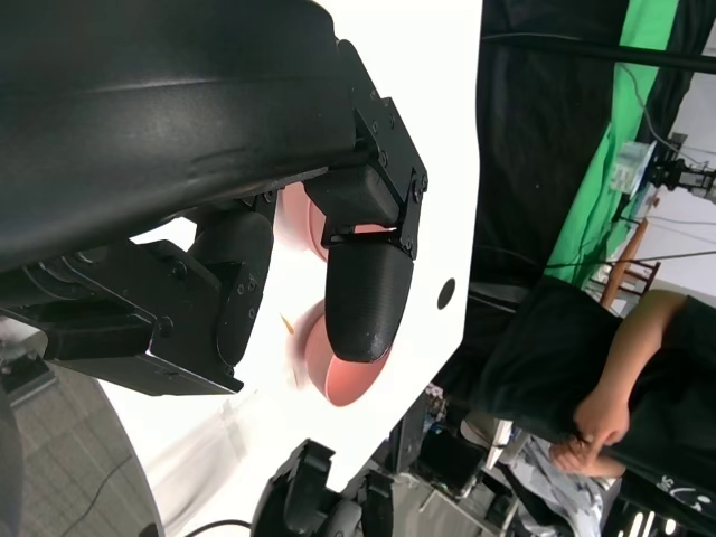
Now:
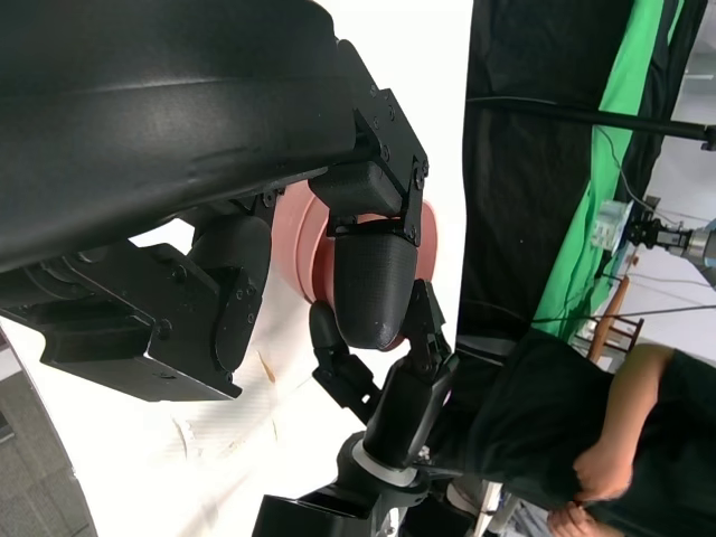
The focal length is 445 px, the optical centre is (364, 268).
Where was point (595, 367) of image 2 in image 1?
[607, 312]
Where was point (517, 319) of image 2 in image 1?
[531, 264]
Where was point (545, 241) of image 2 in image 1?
[561, 186]
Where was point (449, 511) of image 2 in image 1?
[462, 445]
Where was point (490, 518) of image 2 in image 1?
[501, 451]
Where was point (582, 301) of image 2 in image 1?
[598, 245]
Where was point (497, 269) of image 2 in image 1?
[511, 215]
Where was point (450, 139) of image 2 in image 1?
[463, 85]
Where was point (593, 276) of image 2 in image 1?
[610, 220]
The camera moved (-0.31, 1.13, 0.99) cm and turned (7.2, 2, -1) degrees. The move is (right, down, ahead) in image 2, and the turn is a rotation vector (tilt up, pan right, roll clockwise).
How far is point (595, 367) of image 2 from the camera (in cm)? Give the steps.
Same point in image 1: (607, 312)
Lens distortion: small
Without the rotation = (607, 312) rotated by (-7.2, -2, 1) degrees = (591, 372)
Shift in y = 372 - 367 = 5 px, too small to triangulate
Depth by eye ≈ 97.1 cm
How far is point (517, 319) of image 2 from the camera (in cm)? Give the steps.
Same point in image 1: (531, 264)
Lens distortion: small
Without the rotation = (531, 264) rotated by (-7.2, -2, 1) degrees = (514, 323)
Shift in y = 323 - 319 = 4 px, too small to triangulate
Depth by eye ≈ 105.7 cm
